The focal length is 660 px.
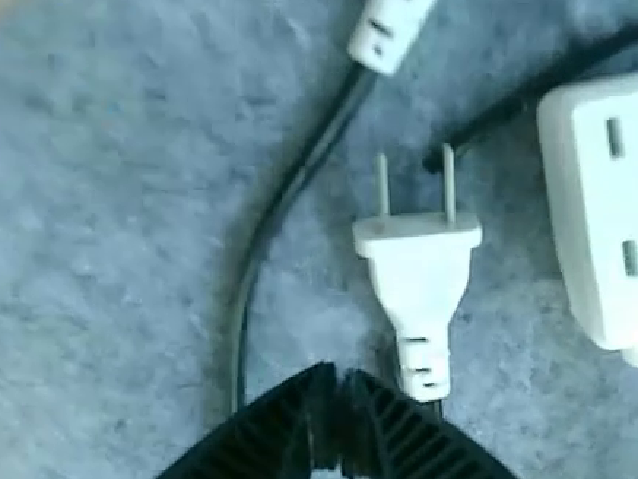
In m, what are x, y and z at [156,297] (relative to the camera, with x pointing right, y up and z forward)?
(-0.033, -0.012, 0.139)

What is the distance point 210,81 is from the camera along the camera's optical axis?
0.411ft

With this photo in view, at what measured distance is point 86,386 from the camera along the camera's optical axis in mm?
147

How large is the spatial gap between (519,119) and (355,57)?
0.033 meters

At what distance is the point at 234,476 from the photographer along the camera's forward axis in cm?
9.7

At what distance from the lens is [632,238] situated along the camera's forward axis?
0.362 feet

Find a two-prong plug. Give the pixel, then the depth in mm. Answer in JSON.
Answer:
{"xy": [415, 267], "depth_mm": 125}

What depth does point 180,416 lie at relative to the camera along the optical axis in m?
0.148

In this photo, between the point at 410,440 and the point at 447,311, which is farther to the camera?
the point at 447,311

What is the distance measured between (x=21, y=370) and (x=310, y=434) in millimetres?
70

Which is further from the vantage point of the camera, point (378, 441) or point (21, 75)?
point (21, 75)

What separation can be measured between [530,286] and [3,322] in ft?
0.358

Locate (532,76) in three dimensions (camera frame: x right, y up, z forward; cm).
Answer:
(4.0, 3.1, 12.1)

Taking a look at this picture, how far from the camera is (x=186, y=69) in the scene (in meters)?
0.125

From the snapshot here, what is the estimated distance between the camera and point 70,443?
0.152 meters

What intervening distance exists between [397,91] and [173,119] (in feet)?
0.139

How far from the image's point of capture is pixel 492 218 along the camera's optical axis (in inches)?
5.11
